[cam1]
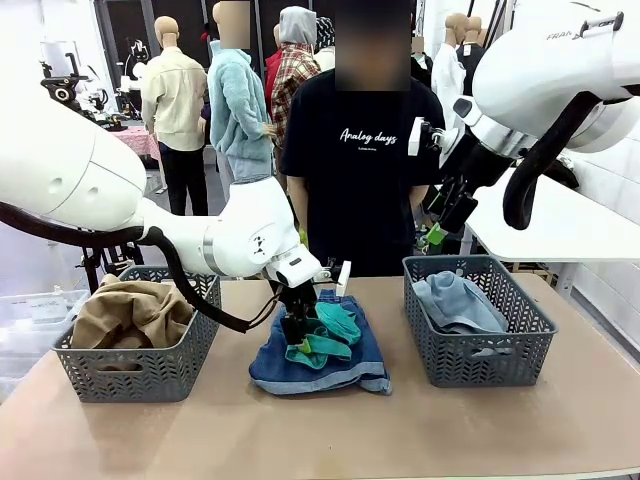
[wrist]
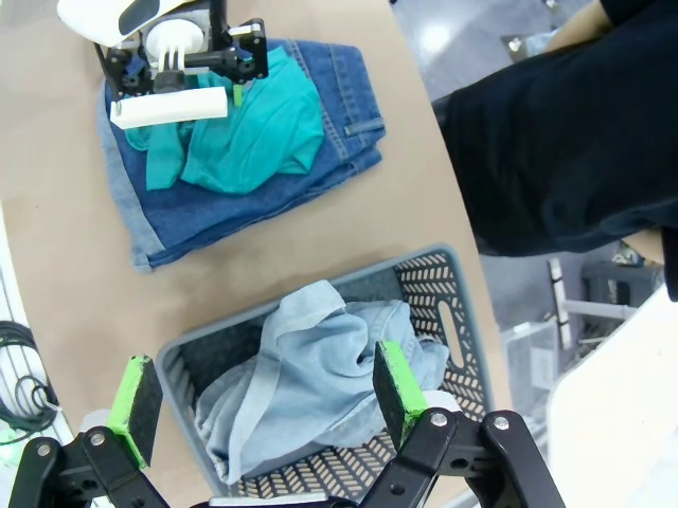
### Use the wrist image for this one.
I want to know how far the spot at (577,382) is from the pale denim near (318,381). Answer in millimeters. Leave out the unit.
589

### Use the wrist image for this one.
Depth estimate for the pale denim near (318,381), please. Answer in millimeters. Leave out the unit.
304

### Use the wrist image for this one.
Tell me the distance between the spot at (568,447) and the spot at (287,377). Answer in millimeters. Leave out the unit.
660

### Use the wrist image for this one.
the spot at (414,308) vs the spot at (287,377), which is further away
spot at (414,308)

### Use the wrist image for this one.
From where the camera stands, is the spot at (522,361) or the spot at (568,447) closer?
spot at (568,447)

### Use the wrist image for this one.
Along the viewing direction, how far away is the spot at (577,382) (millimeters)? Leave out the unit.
616

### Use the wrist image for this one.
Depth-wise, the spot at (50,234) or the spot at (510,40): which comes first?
spot at (50,234)

